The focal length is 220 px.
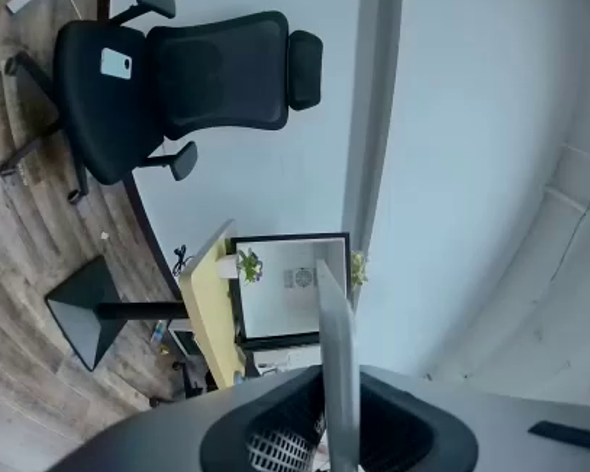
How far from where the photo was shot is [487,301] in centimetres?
178.2

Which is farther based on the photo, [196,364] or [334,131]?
[196,364]

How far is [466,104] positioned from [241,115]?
1.147m

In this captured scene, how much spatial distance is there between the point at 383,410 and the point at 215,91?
1061 mm

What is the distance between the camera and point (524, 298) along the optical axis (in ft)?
4.415

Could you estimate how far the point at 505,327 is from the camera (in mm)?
1510

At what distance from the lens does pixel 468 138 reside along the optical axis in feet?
3.235

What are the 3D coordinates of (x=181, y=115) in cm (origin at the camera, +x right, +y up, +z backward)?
(-47.7, 50.8, -83.4)

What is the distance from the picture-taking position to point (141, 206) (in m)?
1.202

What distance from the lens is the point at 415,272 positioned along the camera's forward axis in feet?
4.879

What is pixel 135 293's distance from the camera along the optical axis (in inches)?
45.45

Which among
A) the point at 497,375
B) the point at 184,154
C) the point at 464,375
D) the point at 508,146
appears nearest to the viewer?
the point at 184,154

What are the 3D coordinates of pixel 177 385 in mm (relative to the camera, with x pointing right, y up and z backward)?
(-912, -1081, -1334)

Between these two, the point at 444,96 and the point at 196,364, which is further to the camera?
the point at 196,364

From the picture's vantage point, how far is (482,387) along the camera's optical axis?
1629 mm

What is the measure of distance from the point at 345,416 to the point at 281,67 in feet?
3.589

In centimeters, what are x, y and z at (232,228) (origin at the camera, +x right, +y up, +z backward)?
(-26.6, 3.6, -93.2)

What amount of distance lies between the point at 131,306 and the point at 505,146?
223.3 cm

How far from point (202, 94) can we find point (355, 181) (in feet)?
2.856

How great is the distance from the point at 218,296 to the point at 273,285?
373mm

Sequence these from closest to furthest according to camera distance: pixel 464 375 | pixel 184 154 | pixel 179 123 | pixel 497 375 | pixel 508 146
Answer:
pixel 184 154
pixel 179 123
pixel 508 146
pixel 497 375
pixel 464 375

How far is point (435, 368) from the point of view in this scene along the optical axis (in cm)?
249.5
